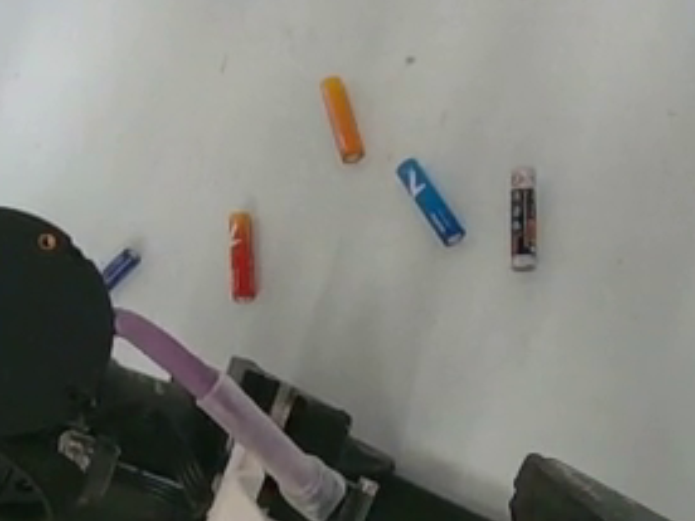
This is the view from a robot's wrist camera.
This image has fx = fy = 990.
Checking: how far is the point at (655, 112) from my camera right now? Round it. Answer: Depth: 40 cm.
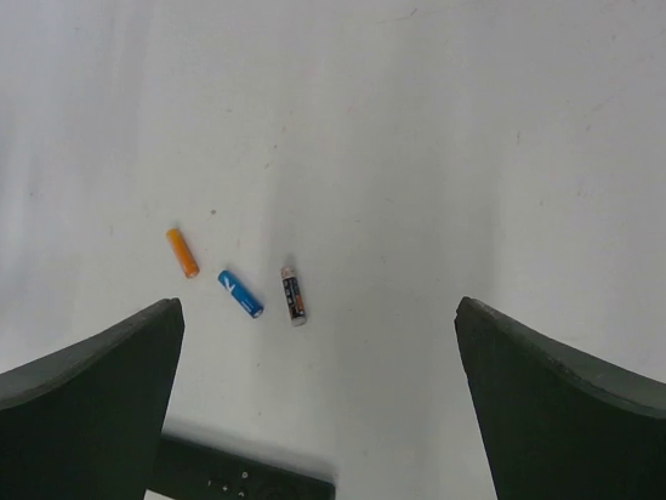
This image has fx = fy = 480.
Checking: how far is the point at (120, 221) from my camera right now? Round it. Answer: Depth: 41 cm.
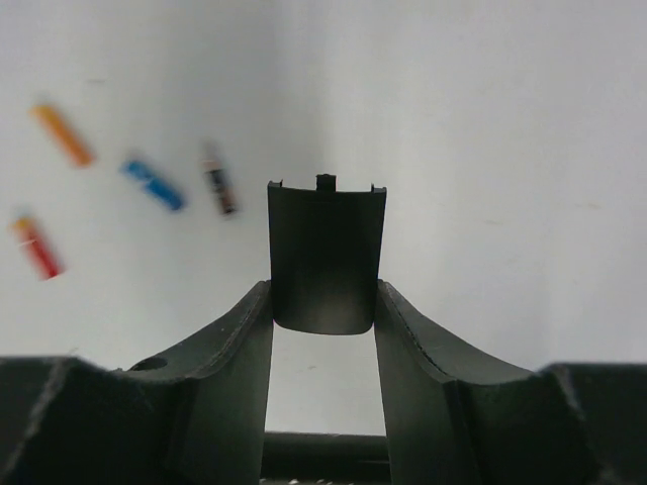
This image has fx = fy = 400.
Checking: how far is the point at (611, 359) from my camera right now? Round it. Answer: Depth: 27 cm.
